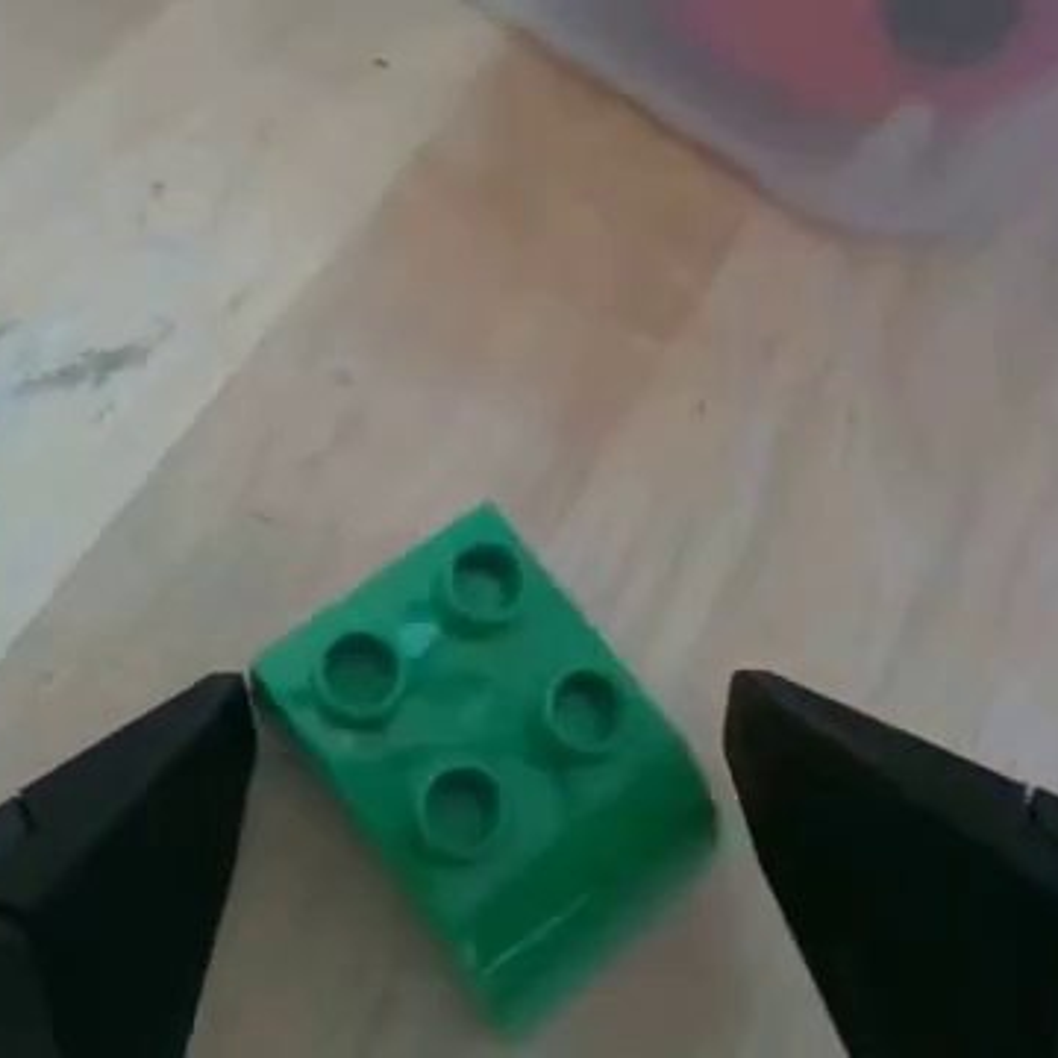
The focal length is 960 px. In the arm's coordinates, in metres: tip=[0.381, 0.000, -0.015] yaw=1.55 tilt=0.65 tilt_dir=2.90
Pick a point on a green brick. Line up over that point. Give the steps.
Green brick: at (486, 753)
Spot straight below the gripper: (477, 704)
Offset right in the picture ~ -0.004 m
Offset up in the picture ~ -0.006 m
Picture right, in the arm's axes = (cos(yaw), sin(yaw)) = (cos(1.55), sin(1.55)) = (0.021, 1.000)
Picture up, in the arm's axes = (-sin(yaw), cos(yaw)) = (-1.000, 0.021)
Move = offset right * picture right + offset up * picture up = -0.004 * (0.021, 1.000) + (-0.006) * (-1.000, 0.021) = (0.006, -0.004) m
Target = tip + move = (0.381, 0.000) + (0.006, -0.004) = (0.387, -0.004) m
Length of the move = sqrt(0.006**2 + (-0.004)**2) = 0.007 m
Lined up to begin with (within 0.02 m)? 0.007 < 0.02, so yes
